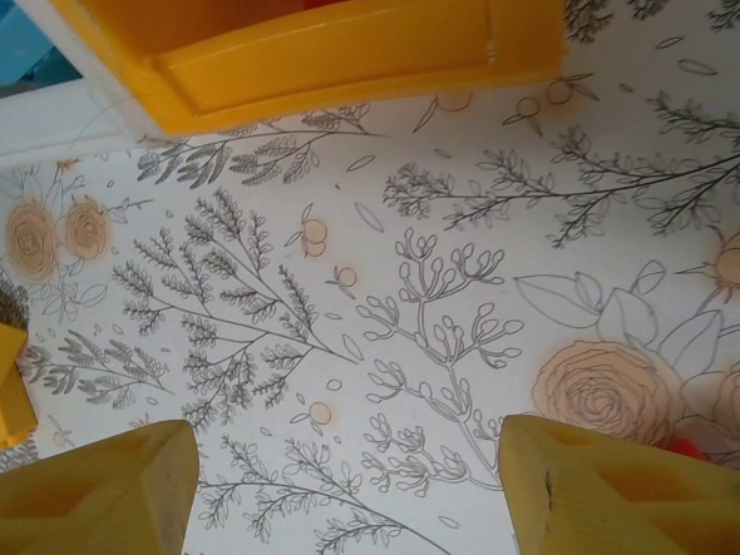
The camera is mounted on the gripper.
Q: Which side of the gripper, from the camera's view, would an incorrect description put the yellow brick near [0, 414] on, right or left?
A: Right.
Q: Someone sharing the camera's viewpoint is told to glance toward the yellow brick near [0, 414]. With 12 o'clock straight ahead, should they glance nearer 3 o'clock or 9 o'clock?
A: 9 o'clock.
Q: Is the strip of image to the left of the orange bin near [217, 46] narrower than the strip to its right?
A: Yes.
